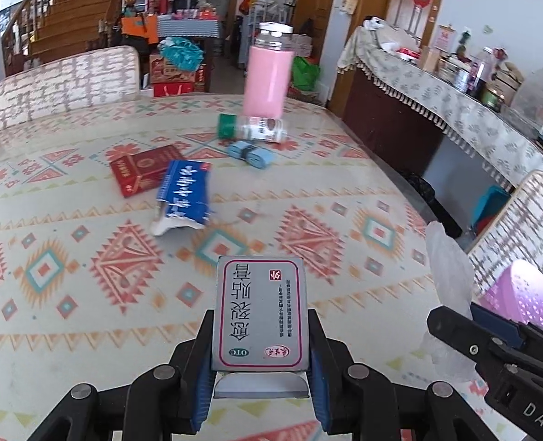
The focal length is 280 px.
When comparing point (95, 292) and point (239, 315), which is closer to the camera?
point (239, 315)

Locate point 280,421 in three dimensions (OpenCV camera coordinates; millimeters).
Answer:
(8, 138, 160)

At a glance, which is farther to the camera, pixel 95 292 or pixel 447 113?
pixel 447 113

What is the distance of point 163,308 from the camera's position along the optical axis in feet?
0.69

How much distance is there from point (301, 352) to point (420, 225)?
12.90 inches

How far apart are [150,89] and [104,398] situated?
8.787 feet

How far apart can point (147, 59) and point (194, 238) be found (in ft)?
8.45

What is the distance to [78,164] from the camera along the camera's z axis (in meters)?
0.34

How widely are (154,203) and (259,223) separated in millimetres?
121

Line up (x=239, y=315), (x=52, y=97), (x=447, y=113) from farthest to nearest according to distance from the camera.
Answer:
1. (x=447, y=113)
2. (x=52, y=97)
3. (x=239, y=315)

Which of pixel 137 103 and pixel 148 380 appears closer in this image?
pixel 148 380

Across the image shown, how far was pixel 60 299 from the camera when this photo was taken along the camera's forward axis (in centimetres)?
19.3

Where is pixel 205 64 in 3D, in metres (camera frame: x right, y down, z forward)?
(-0.656, -1.629, 2.559)

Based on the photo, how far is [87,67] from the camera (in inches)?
18.45

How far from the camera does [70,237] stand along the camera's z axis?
0.24 metres

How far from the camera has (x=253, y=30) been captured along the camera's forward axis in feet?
10.48

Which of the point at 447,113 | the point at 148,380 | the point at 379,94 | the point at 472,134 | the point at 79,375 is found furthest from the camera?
the point at 379,94

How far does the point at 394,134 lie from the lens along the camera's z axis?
4.588ft

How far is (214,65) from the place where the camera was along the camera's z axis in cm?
364.3

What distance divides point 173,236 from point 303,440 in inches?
8.55

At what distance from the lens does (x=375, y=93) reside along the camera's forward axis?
4.401 ft

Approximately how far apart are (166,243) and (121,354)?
0.12 meters

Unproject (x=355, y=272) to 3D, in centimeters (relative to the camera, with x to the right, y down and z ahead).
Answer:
(8.4, 5.1, 27.0)
